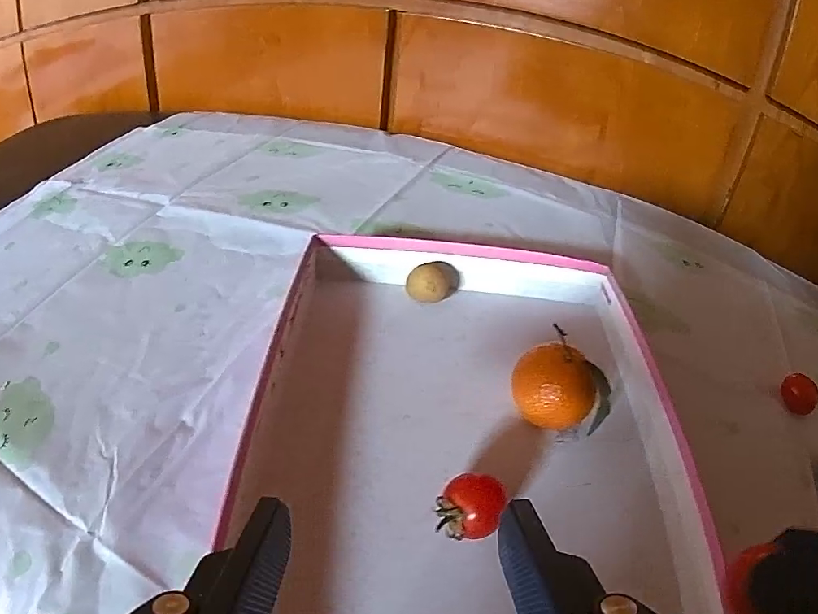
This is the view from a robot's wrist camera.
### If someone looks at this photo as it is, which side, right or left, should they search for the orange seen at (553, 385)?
right

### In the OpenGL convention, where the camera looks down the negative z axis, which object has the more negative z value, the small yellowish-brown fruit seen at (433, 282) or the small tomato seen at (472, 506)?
the small yellowish-brown fruit

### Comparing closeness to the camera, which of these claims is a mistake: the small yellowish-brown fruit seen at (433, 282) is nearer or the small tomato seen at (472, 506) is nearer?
the small yellowish-brown fruit is nearer

